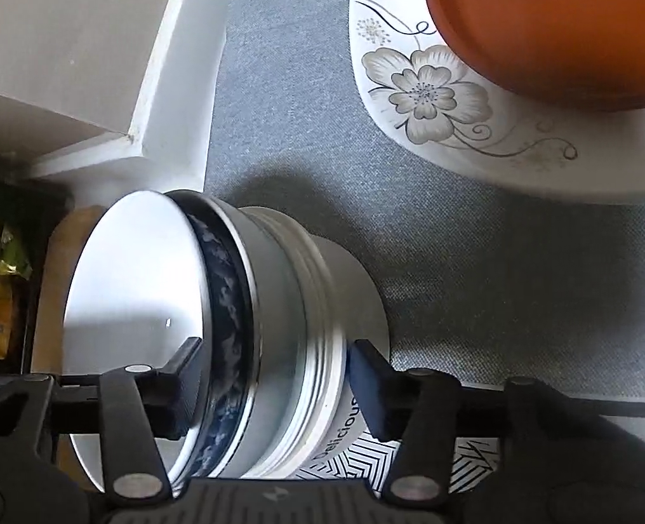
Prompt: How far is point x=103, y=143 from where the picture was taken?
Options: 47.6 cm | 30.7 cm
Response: 30.7 cm

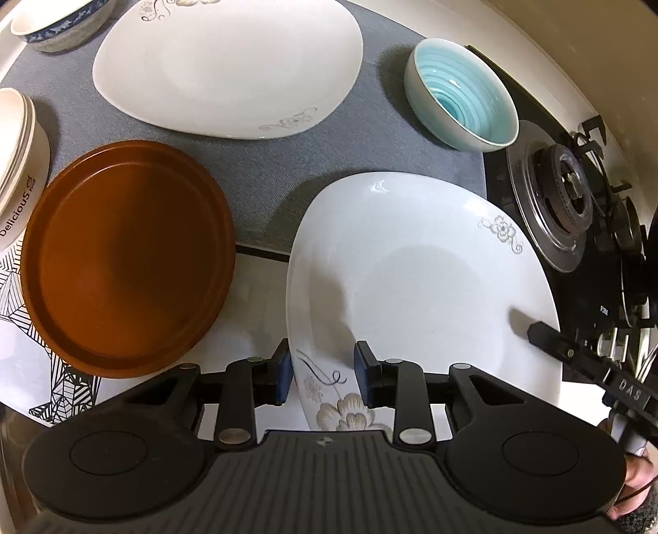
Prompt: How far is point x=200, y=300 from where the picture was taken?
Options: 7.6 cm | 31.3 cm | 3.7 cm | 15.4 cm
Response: 15.4 cm

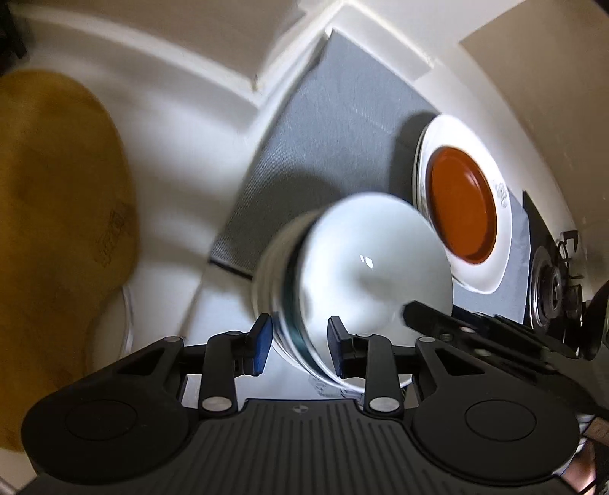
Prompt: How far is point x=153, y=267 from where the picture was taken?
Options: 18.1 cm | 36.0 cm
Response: 18.1 cm

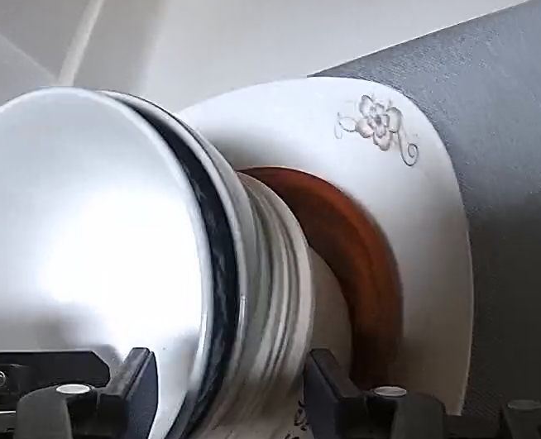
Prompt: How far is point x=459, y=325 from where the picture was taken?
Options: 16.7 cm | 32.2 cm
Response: 16.7 cm

